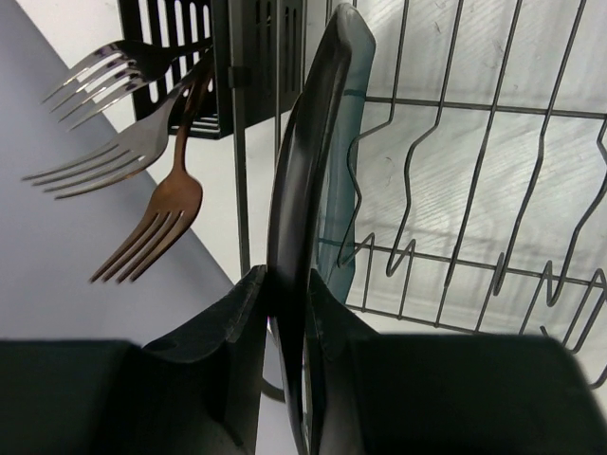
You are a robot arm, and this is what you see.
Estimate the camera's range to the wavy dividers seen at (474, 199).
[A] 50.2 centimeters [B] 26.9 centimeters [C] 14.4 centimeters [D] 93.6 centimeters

[B] 26.9 centimeters

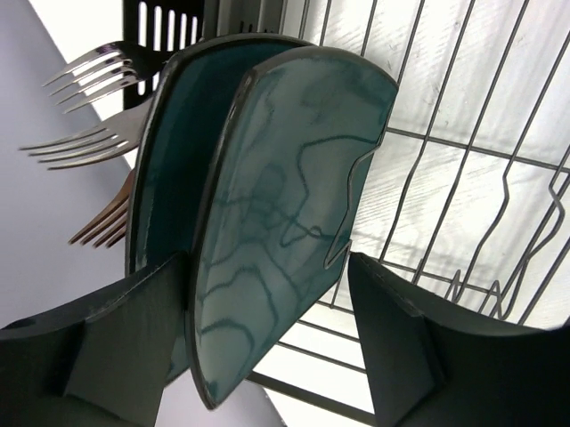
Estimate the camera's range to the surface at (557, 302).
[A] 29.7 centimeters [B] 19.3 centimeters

[A] 29.7 centimeters

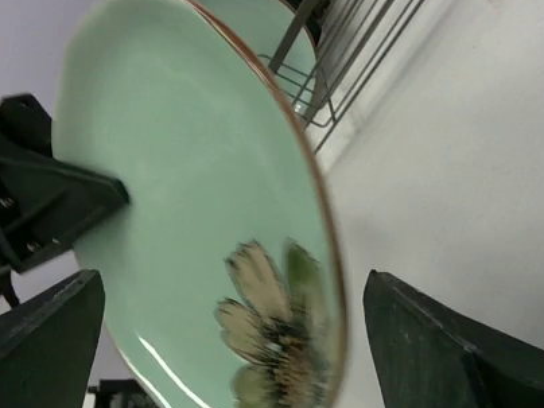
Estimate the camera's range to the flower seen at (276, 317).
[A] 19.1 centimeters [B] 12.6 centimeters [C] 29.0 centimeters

[A] 19.1 centimeters

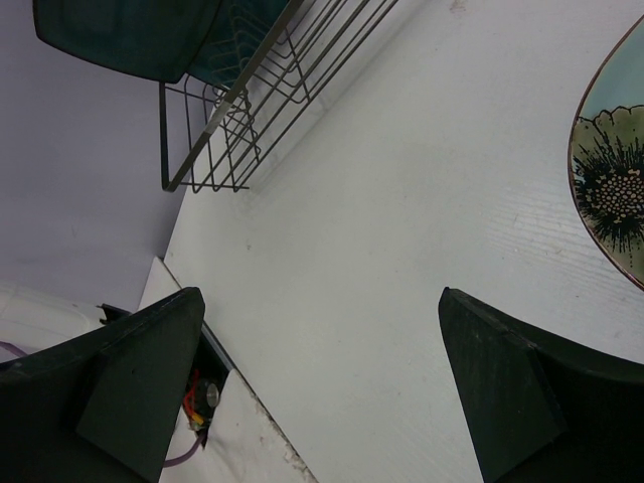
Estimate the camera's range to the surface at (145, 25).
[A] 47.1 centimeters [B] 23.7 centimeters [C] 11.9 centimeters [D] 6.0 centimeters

[A] 47.1 centimeters

